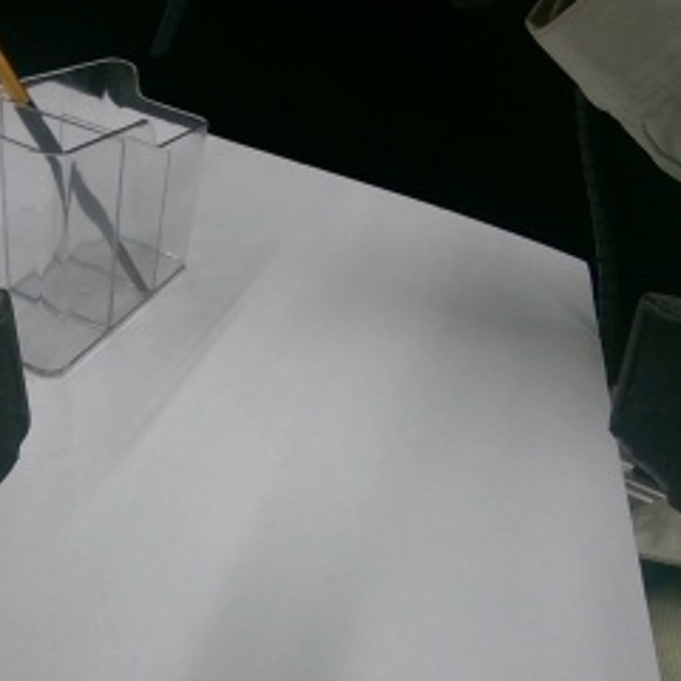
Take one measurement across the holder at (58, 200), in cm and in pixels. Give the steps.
Actual span ≈ 12.9 cm
Edge pixels: (57, 70), (91, 346)
Span in the image = √((91 - 57)² + (346 - 70)²) = 278 px
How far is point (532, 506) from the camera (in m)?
0.268
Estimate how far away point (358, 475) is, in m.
0.260
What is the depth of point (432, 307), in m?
0.391
